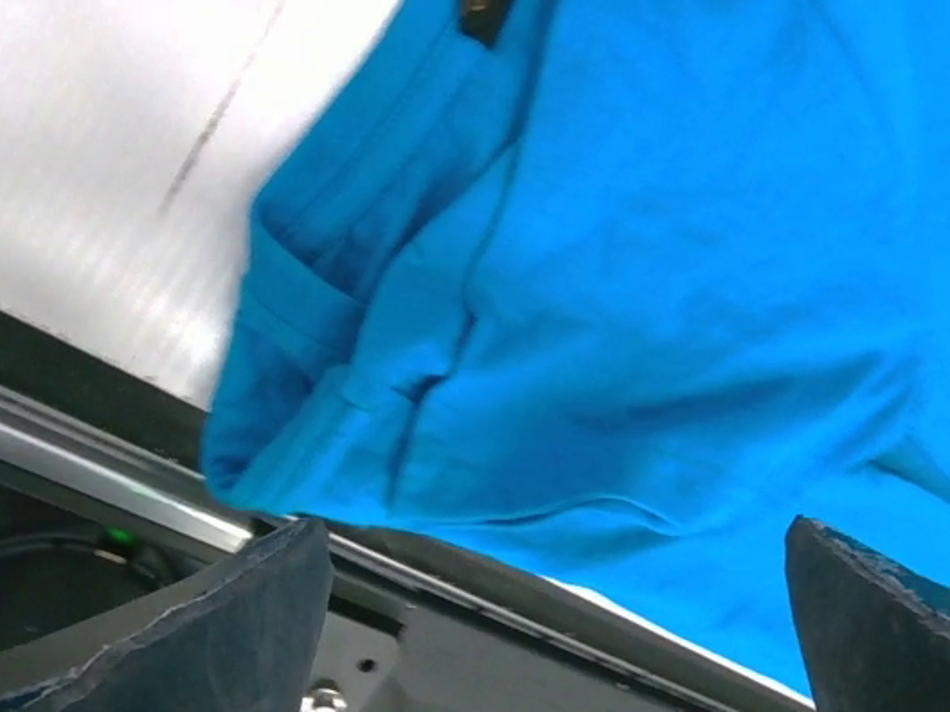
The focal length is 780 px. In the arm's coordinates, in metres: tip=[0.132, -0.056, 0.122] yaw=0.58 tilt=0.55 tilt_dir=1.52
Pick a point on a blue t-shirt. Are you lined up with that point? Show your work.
Blue t-shirt: at (699, 270)
Where the gripper would land: (454, 381)
Error right in the picture ≈ 0.083 m
Error up in the picture ≈ 0.023 m
Picture right, in the arm's axes = (cos(yaw), sin(yaw)) = (cos(0.58), sin(0.58)) = (0.836, 0.548)
Picture up, in the arm's axes = (-sin(yaw), cos(yaw)) = (-0.548, 0.836)
Move = error right × picture right + error up × picture up = 0.083 × (0.836, 0.548) + 0.023 × (-0.548, 0.836) = (0.057, 0.065) m
New position = tip + move = (0.132, -0.056) + (0.057, 0.065) = (0.189, 0.009) m
Length of the move = √(0.057² + 0.065²) = 0.086 m
Lined up (within 0.02 m)? 0.086 ≥ 0.02, so no
